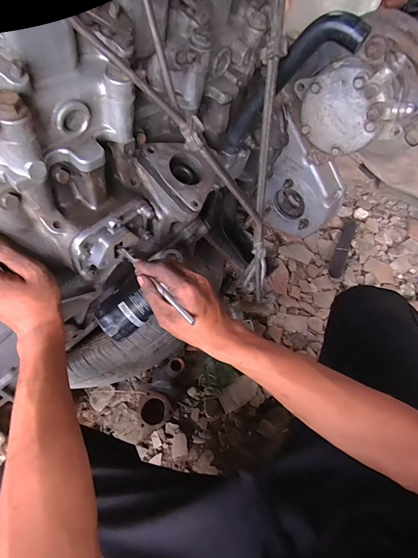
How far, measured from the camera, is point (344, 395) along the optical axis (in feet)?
1.083

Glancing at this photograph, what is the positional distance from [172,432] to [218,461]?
0.366 feet

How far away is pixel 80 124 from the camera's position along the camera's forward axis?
30.4 cm

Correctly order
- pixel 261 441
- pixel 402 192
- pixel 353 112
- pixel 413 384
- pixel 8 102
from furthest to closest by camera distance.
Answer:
pixel 402 192
pixel 261 441
pixel 413 384
pixel 353 112
pixel 8 102

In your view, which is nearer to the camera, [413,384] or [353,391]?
[353,391]

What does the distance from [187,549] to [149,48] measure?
1.845 ft

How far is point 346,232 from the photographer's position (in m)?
0.907

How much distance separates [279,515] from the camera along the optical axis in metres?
0.372

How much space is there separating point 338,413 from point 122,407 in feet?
1.625

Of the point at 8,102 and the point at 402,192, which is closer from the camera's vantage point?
the point at 8,102

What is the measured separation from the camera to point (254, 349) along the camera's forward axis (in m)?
0.360

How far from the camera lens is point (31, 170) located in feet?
0.904

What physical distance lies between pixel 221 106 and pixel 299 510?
20.91 inches

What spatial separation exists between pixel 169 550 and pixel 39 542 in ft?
0.658

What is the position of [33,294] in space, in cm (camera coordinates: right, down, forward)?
(-18.0, 1.5, 31.8)

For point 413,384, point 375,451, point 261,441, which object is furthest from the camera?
point 261,441

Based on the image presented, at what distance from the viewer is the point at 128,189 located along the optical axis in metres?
0.386

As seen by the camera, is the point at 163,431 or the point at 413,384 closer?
the point at 413,384

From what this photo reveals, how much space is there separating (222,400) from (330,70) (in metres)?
0.638

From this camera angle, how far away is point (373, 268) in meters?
0.869

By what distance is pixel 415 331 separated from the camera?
49.8cm

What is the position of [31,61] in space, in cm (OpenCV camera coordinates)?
(-14.5, -17.7, 25.4)

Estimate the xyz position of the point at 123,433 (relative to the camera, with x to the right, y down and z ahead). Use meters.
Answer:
(-0.182, 0.329, 0.664)
